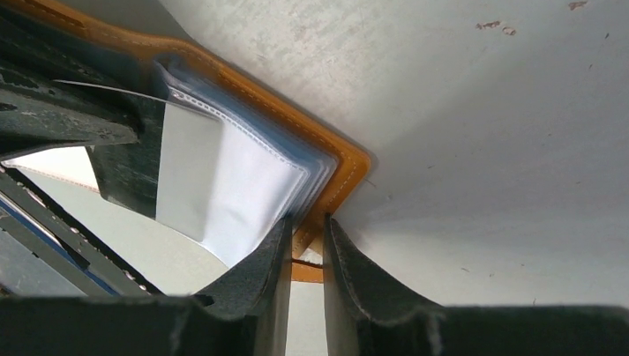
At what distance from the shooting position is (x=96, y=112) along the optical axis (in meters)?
0.12

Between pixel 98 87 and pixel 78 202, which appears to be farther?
pixel 78 202

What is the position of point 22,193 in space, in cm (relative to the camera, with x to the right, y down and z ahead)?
(-21.6, 1.1, 27.6)

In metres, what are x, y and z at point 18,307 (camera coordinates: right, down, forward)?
(-0.025, 0.011, 0.032)

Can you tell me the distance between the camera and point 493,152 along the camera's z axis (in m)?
0.11

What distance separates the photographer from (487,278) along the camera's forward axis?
139mm

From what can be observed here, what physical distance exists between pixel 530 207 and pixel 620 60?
0.151 feet

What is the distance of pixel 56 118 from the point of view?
0.384 feet

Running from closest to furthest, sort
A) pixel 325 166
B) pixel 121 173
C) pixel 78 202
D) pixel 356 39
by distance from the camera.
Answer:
pixel 356 39 < pixel 325 166 < pixel 121 173 < pixel 78 202

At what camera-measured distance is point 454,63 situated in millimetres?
94

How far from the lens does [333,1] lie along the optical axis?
3.81 inches

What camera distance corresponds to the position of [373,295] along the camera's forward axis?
0.07m

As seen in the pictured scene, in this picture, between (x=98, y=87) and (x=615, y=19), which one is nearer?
(x=615, y=19)

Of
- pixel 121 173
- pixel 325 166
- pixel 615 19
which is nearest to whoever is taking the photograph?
pixel 615 19

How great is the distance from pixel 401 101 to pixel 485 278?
2.99 inches

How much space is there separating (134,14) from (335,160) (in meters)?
0.08

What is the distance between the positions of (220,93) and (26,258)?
385 millimetres

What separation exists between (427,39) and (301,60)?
0.119 ft

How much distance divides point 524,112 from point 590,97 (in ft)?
0.04

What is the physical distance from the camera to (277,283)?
3.33 inches

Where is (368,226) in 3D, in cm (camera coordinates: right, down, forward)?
(2.1, 1.8, 14.6)

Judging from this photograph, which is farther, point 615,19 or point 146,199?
point 146,199

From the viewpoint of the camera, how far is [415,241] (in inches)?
5.55
